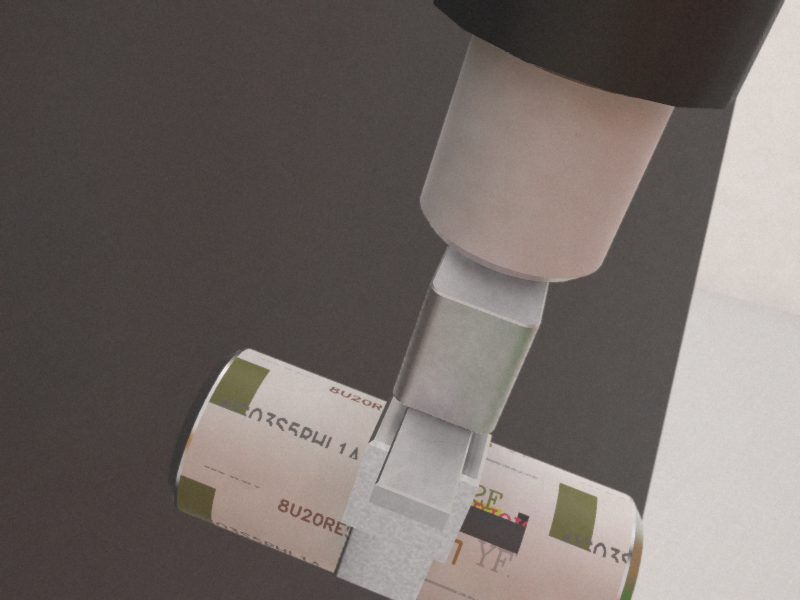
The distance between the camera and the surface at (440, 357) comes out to 187 mm.
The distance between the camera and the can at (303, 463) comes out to 238 mm.
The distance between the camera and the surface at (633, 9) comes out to 150 mm.
